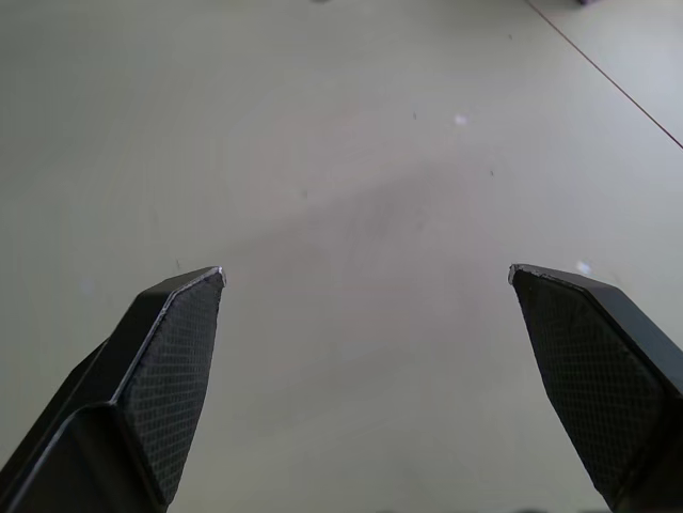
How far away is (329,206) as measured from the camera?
0.599 ft

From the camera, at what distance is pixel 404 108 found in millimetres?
213

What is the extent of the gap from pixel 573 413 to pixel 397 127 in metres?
0.160

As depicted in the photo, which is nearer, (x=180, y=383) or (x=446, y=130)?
(x=180, y=383)

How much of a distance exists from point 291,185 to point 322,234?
2.9cm

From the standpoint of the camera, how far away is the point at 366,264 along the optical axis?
0.167 meters

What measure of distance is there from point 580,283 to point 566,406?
0.076ft

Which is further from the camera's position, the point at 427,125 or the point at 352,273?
the point at 427,125

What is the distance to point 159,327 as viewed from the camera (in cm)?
6.7

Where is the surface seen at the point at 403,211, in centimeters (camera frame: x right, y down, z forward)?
(2.9, -1.9, 18.4)

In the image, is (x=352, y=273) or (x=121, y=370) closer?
(x=121, y=370)

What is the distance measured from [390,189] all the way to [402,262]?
0.039 metres

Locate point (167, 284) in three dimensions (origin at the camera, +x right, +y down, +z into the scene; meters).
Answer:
(-0.033, 0.006, 0.082)

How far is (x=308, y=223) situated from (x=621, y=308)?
0.124 meters

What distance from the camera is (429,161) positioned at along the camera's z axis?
7.78 inches

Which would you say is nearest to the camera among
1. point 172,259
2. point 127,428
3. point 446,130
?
point 127,428

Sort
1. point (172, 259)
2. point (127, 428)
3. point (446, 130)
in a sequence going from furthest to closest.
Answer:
point (446, 130) → point (172, 259) → point (127, 428)

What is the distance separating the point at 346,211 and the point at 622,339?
0.420 ft

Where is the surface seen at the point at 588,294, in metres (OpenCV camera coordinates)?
(0.045, 0.007, 0.074)

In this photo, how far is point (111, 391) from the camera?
5.7 cm

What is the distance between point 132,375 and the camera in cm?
6.0

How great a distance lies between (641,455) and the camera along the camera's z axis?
61 millimetres

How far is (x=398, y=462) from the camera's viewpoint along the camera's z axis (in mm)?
121
